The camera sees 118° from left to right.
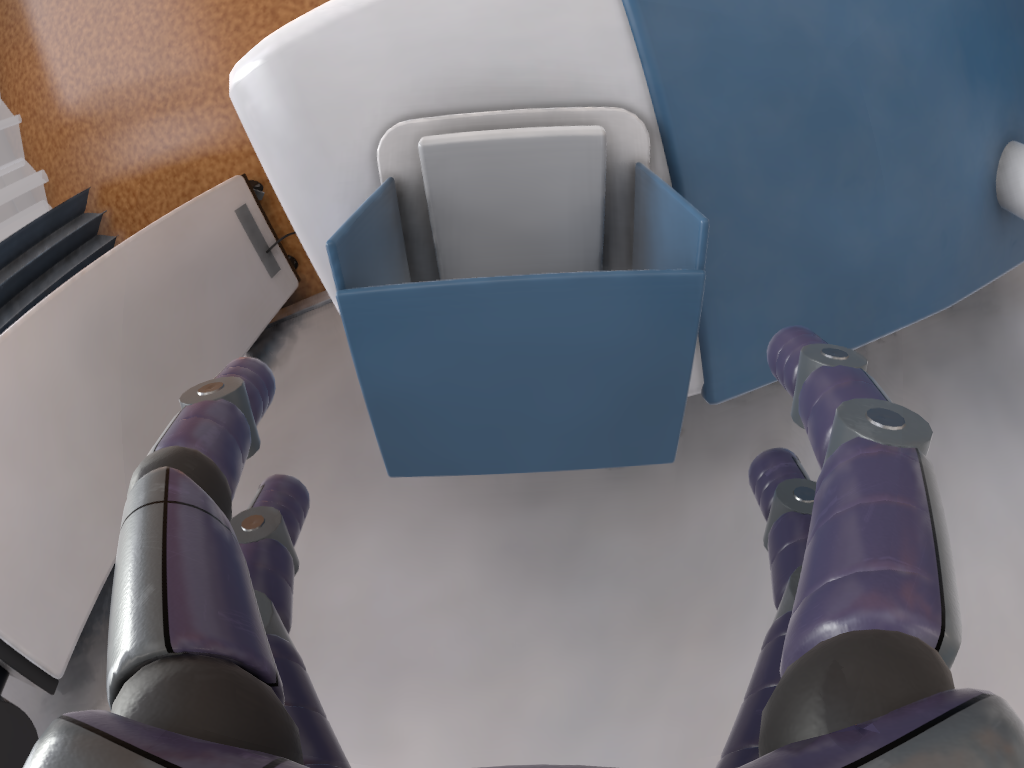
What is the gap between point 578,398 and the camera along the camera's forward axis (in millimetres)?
206

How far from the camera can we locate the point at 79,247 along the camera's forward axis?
1001 mm

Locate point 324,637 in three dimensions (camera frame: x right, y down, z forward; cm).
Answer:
(-18.0, 24.3, 41.1)

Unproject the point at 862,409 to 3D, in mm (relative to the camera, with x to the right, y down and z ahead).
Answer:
(69, 5, 81)

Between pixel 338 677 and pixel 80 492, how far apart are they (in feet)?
1.389

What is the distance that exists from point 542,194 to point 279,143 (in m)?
0.162

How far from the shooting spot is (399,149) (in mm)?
244

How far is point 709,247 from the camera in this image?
281 mm

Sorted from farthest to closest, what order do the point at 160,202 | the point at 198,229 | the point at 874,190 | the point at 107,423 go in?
the point at 160,202, the point at 198,229, the point at 107,423, the point at 874,190

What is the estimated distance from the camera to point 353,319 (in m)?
0.183

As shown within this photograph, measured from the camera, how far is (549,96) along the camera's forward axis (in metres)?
0.235

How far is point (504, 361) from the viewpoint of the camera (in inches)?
7.69

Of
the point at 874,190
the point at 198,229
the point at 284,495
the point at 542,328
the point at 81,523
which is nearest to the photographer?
the point at 284,495

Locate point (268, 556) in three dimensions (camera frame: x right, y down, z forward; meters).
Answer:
(-0.068, 0.048, 0.121)

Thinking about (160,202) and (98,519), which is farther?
(160,202)

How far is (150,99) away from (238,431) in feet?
4.541

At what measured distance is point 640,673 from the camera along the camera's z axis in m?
0.305

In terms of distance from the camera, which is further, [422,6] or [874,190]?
[874,190]

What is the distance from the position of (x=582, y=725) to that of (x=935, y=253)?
17.97 inches

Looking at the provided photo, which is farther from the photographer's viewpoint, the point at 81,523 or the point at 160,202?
the point at 160,202

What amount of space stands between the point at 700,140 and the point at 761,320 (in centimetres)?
13.5

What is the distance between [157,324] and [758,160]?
831mm

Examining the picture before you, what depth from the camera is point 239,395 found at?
117 millimetres
